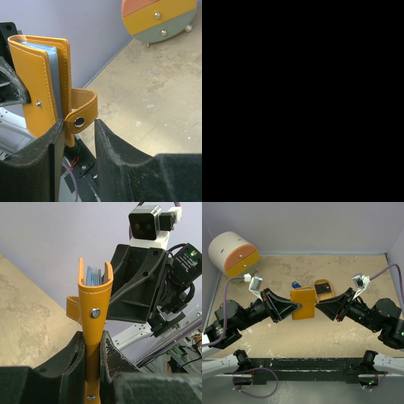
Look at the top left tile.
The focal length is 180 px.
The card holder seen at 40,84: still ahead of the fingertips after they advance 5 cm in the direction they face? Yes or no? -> no
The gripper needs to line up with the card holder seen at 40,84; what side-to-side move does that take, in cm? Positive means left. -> 3.1
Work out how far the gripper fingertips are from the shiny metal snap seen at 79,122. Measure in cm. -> 0.2
